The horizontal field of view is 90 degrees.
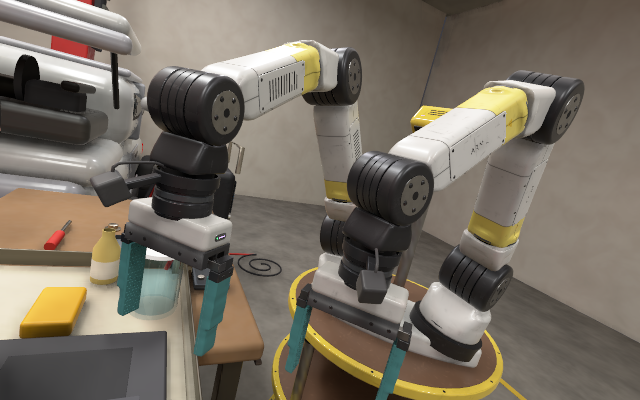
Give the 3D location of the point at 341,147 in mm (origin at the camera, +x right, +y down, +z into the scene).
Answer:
(44, -109, 666)

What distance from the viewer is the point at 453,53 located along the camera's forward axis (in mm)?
6226

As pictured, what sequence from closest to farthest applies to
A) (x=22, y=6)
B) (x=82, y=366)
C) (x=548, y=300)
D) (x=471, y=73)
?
(x=82, y=366)
(x=22, y=6)
(x=548, y=300)
(x=471, y=73)

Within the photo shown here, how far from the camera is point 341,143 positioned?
0.661 meters

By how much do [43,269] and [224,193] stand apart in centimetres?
133.6

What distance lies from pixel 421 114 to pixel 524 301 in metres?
3.900

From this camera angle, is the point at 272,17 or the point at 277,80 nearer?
the point at 277,80

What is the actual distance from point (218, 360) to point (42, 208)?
100.4 cm

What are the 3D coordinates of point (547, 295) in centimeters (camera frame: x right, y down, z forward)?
(299.9, 125.9, 424.9)

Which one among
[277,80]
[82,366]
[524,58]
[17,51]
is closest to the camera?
[277,80]

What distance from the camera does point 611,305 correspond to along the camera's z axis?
144.73 inches

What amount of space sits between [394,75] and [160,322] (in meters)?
6.411

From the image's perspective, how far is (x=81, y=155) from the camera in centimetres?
163.6

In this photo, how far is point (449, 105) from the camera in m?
6.154

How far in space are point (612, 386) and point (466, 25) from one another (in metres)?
5.909

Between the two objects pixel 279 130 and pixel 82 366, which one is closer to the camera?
pixel 82 366

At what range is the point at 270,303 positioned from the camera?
97.64 inches

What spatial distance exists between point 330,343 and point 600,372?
3.186 m

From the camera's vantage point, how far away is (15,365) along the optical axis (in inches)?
20.49

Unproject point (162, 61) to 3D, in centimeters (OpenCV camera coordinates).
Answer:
(-227.2, -199.8, 465.0)

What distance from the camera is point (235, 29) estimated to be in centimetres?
492.1

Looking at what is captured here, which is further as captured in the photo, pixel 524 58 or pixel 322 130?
pixel 524 58

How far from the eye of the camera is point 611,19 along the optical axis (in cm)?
401.5
